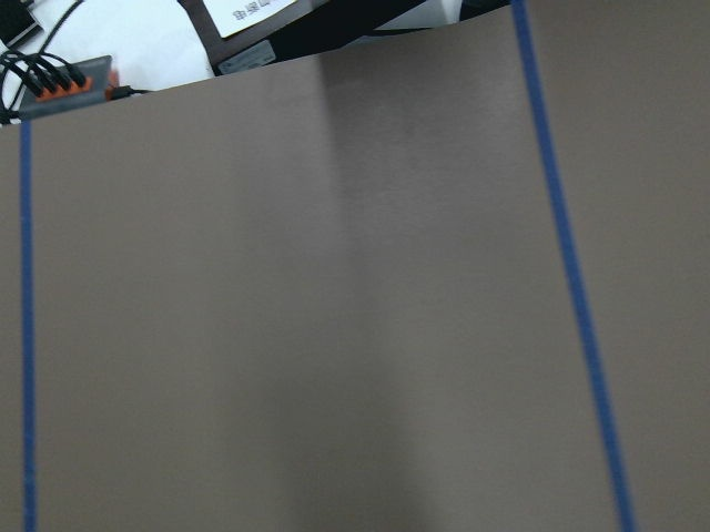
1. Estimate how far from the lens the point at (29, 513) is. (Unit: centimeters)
36.6 cm.
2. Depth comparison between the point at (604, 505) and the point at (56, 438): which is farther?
The point at (56, 438).
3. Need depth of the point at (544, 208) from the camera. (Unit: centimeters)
35.7 cm.
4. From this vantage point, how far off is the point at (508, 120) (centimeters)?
37.1 cm.
